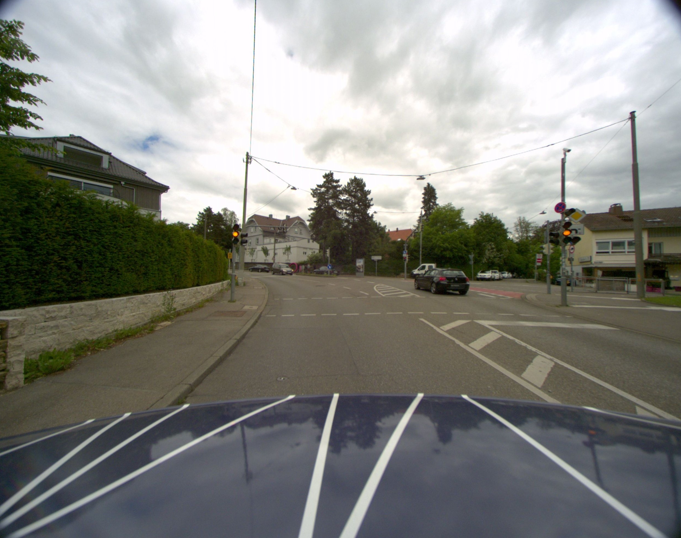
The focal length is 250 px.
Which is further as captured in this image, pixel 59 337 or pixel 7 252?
pixel 59 337

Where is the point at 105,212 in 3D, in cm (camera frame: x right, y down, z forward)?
(-535, -128, 560)

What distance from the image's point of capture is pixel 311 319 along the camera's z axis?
26.2ft

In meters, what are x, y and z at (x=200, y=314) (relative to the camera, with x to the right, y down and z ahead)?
(-4.55, 1.48, 8.02)

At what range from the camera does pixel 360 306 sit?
10.3m

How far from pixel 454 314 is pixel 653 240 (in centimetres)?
3960

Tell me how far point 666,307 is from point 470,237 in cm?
2683

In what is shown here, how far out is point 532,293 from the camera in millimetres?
17462

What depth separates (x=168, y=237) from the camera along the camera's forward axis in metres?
8.28

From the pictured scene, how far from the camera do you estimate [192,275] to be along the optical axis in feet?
33.2

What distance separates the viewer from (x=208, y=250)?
41.0 feet

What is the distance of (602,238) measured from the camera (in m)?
30.8

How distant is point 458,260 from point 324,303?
31938 millimetres

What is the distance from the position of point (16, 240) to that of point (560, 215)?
14.9m

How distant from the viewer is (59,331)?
408 centimetres

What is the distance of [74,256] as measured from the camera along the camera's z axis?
186 inches

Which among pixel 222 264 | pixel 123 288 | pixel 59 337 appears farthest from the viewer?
pixel 222 264

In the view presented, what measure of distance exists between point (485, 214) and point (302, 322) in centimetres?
4740

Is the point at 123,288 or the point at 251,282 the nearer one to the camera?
the point at 123,288

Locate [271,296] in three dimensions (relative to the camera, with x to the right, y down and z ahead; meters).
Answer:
(-3.86, 1.53, 13.92)

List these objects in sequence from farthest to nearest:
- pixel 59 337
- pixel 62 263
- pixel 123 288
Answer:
pixel 123 288 > pixel 62 263 > pixel 59 337

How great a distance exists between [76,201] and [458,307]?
11508 mm

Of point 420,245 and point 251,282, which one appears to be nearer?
point 251,282
